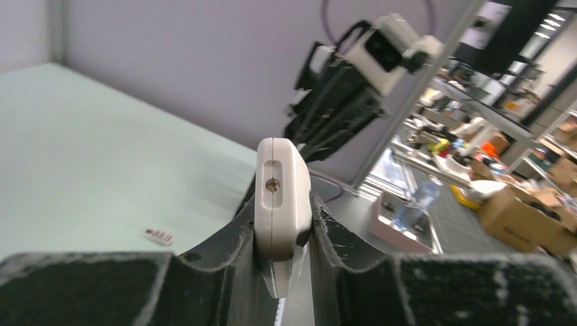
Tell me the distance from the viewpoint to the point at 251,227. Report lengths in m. 0.099m
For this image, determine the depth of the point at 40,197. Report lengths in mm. 524mm
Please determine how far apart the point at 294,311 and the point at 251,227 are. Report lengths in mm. 509mm
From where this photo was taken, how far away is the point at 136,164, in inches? 26.8in
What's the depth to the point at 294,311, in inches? 21.3in
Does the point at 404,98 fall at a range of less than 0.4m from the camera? no
